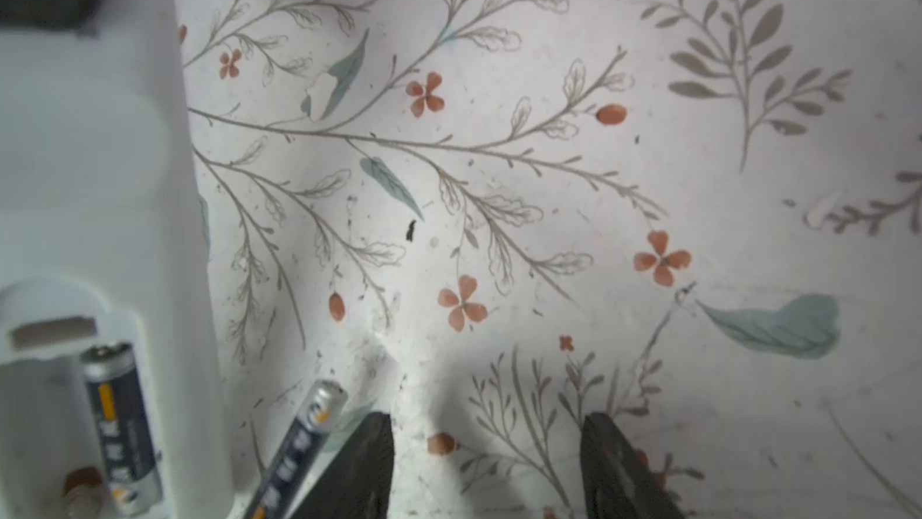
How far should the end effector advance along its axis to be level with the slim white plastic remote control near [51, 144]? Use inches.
approx. 0.2 in

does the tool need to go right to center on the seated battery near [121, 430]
no

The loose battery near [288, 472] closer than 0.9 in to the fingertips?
no

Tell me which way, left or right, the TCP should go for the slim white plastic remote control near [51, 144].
left

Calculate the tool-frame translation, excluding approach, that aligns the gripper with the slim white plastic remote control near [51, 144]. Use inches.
3.0 in left / 2.6 in up

